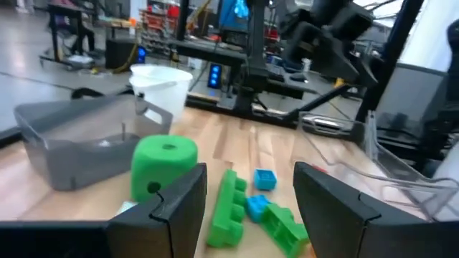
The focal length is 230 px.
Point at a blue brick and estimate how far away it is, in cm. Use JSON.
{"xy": [265, 180], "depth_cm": 38.0}
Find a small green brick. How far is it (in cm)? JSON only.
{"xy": [226, 228], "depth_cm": 25.8}
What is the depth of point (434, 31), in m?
3.255
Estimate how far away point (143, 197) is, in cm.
29.0
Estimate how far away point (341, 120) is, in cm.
77.8
